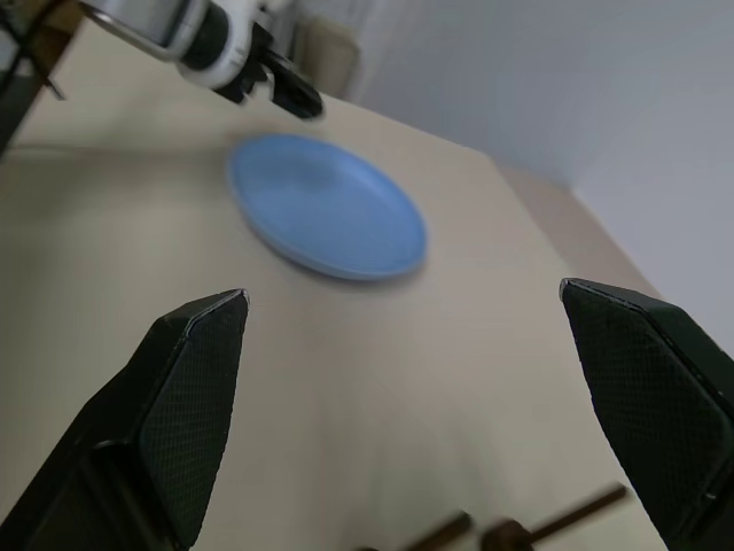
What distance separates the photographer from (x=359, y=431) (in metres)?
0.278

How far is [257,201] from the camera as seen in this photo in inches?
15.16

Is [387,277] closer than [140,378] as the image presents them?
No

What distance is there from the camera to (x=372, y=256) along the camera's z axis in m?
0.402

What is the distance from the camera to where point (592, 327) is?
0.089 metres

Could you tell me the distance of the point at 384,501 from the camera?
252mm

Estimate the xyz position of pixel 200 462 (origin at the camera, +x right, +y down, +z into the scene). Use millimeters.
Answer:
(-26, 31, 74)

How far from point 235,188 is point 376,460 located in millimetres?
243

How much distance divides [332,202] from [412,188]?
0.511 ft

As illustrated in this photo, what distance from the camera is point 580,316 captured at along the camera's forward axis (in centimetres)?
9.3

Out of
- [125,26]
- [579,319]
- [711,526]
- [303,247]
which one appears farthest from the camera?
[303,247]

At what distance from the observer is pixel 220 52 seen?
31.1cm

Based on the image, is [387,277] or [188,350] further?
[387,277]

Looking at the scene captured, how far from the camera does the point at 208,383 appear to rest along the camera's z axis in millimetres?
77

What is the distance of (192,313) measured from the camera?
0.078 meters

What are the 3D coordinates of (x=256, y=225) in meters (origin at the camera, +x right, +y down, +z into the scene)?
(-0.084, -0.039, 0.362)

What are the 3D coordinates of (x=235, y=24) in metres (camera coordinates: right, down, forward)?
(-0.087, -0.173, 0.311)

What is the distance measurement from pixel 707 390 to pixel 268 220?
34.1 centimetres

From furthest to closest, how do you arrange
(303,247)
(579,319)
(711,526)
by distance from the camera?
(303,247), (579,319), (711,526)

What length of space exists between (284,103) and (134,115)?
0.142 meters

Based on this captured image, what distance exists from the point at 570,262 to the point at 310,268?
40.3 centimetres

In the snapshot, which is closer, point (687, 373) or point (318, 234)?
point (687, 373)
